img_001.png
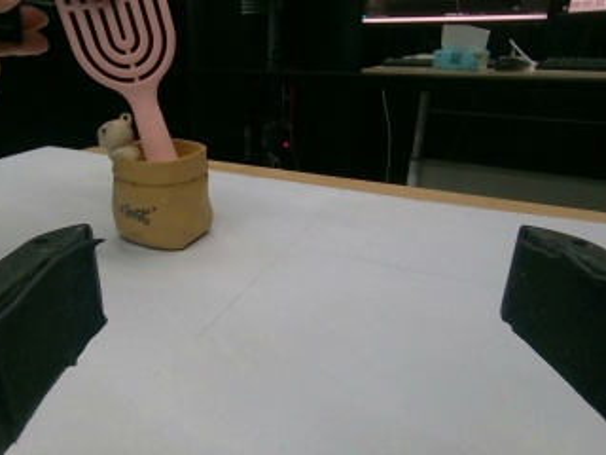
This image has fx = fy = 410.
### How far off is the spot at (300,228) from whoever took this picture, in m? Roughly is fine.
0.38 m

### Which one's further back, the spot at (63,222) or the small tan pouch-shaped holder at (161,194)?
the spot at (63,222)

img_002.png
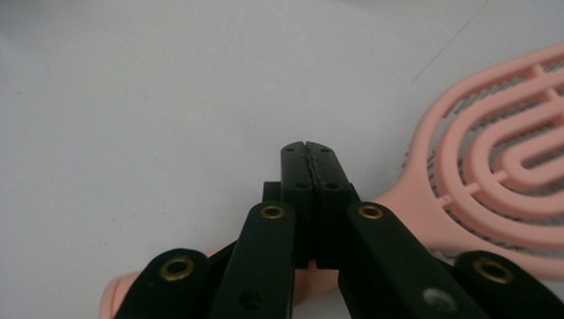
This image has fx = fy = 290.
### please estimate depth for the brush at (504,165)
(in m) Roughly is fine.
0.10 m

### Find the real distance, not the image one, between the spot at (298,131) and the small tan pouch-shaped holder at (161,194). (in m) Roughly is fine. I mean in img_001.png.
1.78 m

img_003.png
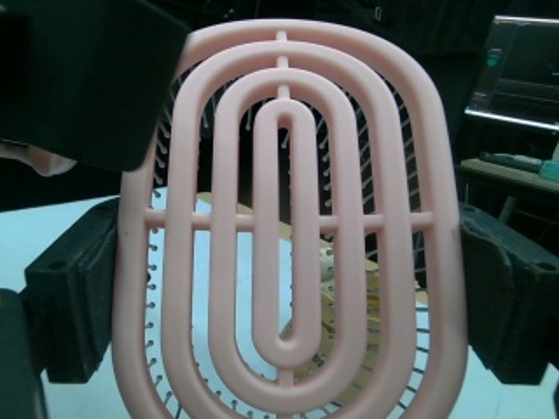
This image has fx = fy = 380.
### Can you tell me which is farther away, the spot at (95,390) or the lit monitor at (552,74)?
the lit monitor at (552,74)

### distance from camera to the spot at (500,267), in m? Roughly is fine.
0.07 m

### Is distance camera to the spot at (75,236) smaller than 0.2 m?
yes

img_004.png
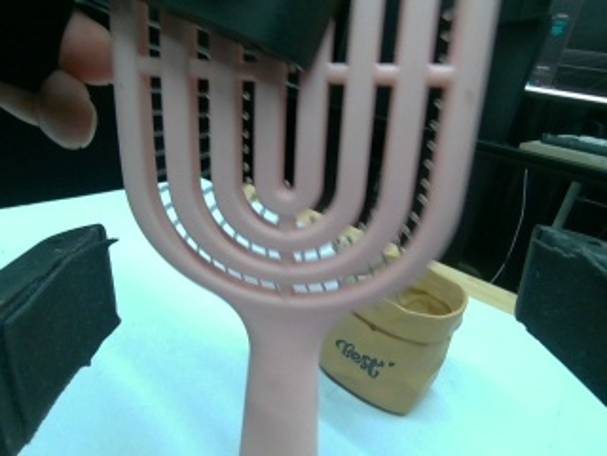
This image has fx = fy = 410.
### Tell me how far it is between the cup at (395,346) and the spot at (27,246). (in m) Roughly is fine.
0.34 m

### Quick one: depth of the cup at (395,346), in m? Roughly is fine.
0.24 m

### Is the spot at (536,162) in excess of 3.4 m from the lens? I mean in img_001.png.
no

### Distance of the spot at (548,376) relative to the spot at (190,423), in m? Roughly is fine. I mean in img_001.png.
0.18 m

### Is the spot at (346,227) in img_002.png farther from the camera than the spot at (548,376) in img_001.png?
no

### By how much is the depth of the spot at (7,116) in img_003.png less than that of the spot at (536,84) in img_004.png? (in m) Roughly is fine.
1.34 m

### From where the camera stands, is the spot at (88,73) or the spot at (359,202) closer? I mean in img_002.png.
the spot at (359,202)

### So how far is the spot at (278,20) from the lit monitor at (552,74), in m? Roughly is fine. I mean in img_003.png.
1.61 m

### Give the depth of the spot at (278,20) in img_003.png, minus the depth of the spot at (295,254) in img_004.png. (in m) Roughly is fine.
0.02 m

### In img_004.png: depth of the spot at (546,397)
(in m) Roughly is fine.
0.30 m

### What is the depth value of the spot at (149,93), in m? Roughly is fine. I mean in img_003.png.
0.08 m

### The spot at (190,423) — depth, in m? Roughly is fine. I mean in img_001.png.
0.18 m

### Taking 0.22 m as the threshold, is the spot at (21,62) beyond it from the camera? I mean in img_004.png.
no

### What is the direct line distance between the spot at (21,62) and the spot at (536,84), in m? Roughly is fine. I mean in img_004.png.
1.62 m

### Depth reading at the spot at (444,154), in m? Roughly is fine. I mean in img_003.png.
0.08 m

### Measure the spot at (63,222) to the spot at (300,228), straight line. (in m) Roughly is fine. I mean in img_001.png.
0.23 m

